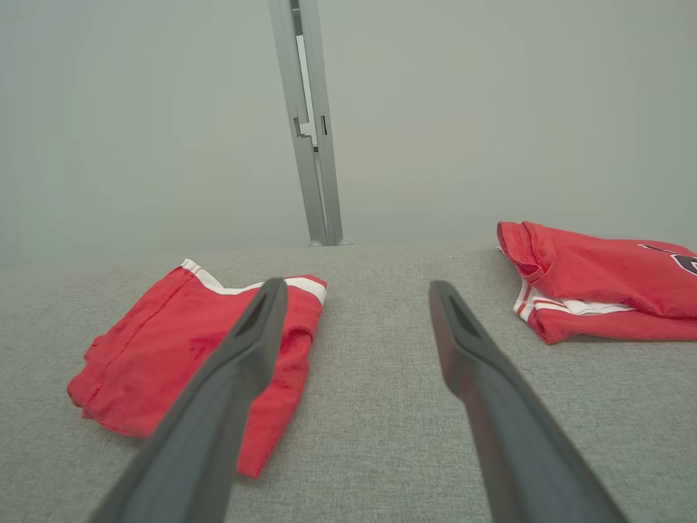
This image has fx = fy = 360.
**i need the depth for pixel (643, 114)
Report lengths in centimetres. Answer in a sentence.**
From the lens, pixel (643, 114) is about 63.1 cm away.

**Between pixel (520, 256) and pixel (567, 200), what's the distance (centimetres)? Answer in a sentence.**
Pixel (567, 200) lies at a distance from pixel (520, 256) of about 47.1 cm.

**I want to know how far pixel (567, 200) is from the camera. Report lengths in centimetres. Answer in a sentence.**
Pixel (567, 200) is at a depth of 71.7 cm.

**Estimate depth: pixel (209, 90). Report lengths in centimetres. Answer in a sentence.**
The estimated depth of pixel (209, 90) from the camera is 68.3 cm.

**What is the Euclidean distance between pixel (643, 114) and pixel (209, 90) (centimetres)? Answer in a sentence.**
Pixel (643, 114) and pixel (209, 90) sit about 80.2 cm from each other.

**Which object lies further away from the lens, pixel (123, 444) or pixel (225, 112)? Answer in a sentence.**
Between pixel (123, 444) and pixel (225, 112), the object deeper in the scene is pixel (225, 112).

**distance camera pixel (44, 383)
Report lengths in centimetres. Answer in a sentence.**
The distance between the lens and pixel (44, 383) is 29.0 cm.

**How far off is pixel (520, 256) from whoever took this picture (centimetres)? Answer in a sentence.**
Pixel (520, 256) is at a depth of 34.9 cm.

